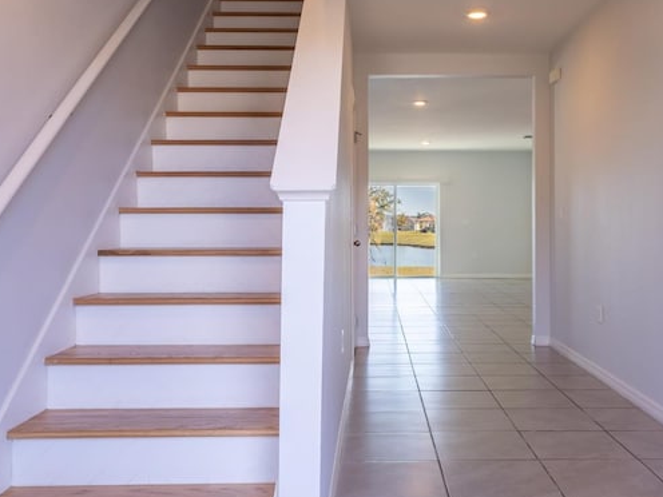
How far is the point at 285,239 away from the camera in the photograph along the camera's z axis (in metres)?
1.43

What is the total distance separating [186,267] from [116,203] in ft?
1.57

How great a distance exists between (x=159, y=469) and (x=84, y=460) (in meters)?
0.22

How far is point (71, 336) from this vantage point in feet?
6.63

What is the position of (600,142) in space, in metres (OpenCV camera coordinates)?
(1.72, -0.68, 3.58)

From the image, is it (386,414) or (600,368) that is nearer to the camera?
(386,414)

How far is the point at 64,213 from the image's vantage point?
2004 mm

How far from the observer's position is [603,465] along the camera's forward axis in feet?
7.74

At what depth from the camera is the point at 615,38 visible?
11.0 ft

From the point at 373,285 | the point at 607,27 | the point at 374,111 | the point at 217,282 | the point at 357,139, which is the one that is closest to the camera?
the point at 217,282

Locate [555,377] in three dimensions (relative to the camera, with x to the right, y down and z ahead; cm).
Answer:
(149, 86, 373)

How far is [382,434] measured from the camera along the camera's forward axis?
8.95ft

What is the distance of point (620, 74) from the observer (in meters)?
3.27

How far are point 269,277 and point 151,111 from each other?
1208mm

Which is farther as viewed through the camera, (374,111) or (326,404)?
(374,111)

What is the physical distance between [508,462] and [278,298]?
4.09 feet

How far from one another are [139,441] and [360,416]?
1537 mm

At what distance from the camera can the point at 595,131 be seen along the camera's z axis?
3662 mm

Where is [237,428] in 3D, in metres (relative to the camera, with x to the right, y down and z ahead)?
(-0.28, 0.54, 1.69)

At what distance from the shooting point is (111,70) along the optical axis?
2374 mm

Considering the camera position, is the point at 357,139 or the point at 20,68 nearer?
the point at 20,68

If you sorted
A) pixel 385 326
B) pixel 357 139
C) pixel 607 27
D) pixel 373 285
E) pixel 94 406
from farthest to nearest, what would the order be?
pixel 373 285 > pixel 385 326 > pixel 357 139 > pixel 607 27 > pixel 94 406

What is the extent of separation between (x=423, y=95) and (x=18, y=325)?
5377mm
